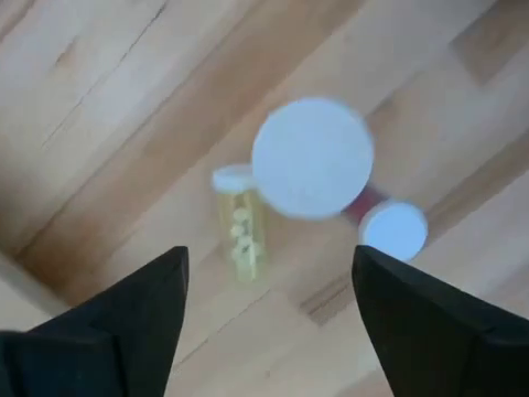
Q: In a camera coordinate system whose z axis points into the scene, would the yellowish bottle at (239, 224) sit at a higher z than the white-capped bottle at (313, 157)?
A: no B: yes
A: B
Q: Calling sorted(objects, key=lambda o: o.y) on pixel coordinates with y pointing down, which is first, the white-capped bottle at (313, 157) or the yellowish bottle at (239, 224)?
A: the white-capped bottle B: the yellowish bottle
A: A
